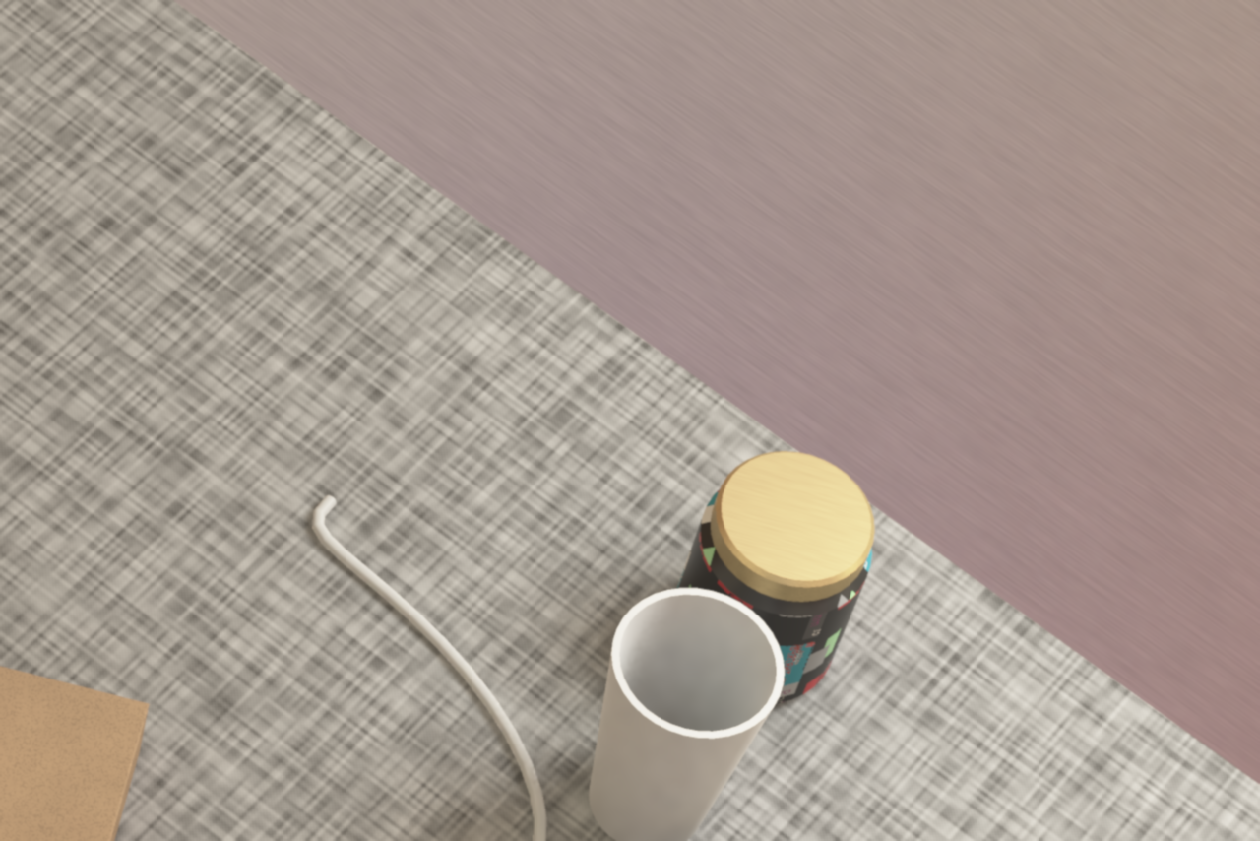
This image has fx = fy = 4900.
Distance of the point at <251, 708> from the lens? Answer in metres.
2.06 m
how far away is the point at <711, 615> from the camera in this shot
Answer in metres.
2.01 m
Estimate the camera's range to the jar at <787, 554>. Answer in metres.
2.03 m
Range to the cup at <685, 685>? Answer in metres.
2.04 m
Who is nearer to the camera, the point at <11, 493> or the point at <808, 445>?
the point at <11, 493>
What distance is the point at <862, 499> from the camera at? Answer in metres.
2.06 m
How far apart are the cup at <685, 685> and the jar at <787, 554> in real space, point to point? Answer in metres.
0.07 m
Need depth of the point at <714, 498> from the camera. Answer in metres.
2.07 m
